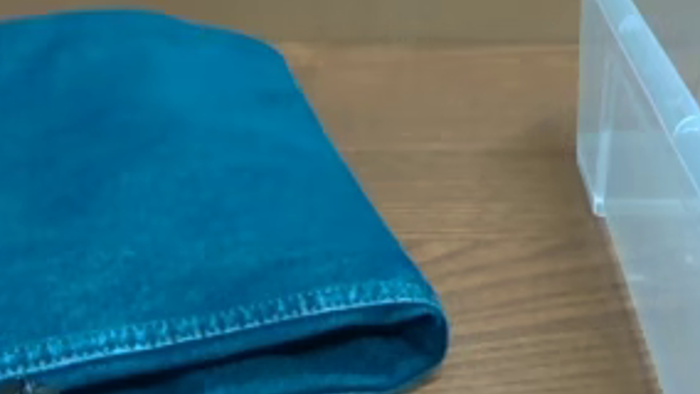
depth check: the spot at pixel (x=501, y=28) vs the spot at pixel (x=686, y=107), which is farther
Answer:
The spot at pixel (x=501, y=28) is the more distant one.
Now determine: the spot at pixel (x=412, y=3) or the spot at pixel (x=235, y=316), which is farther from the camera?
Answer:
The spot at pixel (x=412, y=3) is further.
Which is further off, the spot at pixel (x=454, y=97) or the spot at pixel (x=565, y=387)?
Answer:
I'd go with the spot at pixel (x=454, y=97).
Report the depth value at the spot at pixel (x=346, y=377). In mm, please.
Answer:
The depth is 313 millimetres.
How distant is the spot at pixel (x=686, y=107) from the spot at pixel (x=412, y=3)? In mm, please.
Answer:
About 393 millimetres, straight-line.
